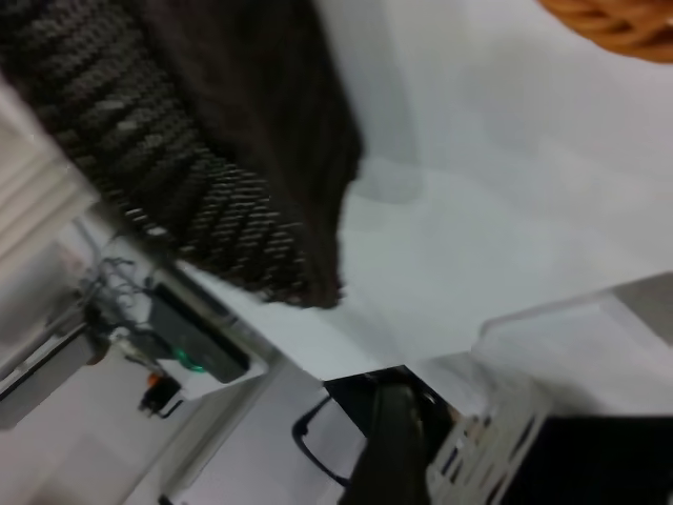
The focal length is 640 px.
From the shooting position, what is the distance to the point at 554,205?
343mm

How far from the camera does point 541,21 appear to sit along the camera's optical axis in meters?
0.270

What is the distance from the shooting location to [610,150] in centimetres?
29.4

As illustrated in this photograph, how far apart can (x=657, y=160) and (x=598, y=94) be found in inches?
1.55

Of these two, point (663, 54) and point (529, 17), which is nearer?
point (663, 54)

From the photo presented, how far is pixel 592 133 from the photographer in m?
0.294

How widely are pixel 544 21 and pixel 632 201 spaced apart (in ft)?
0.320

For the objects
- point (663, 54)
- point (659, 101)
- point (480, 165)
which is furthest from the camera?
point (480, 165)

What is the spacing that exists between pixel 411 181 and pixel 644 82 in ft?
0.561

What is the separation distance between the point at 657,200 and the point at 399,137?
0.149m

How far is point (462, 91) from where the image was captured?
1.073ft

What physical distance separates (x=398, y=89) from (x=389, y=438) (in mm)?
282

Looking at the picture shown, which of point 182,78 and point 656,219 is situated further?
point 182,78

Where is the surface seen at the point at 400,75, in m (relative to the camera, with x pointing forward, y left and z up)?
(0.347, -0.038, 0.099)

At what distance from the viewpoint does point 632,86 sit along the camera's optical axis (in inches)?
10.40

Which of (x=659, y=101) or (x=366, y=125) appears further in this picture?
(x=366, y=125)

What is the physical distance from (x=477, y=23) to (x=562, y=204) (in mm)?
107

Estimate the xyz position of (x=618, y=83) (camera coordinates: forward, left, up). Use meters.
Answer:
(0.267, -0.119, 0.072)

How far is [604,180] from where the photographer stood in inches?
12.16

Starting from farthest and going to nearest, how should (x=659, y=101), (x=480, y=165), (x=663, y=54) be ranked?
(x=480, y=165)
(x=659, y=101)
(x=663, y=54)

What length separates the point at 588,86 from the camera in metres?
0.278

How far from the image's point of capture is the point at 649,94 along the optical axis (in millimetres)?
262

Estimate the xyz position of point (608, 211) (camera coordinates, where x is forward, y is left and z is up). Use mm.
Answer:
(322, -139, 23)
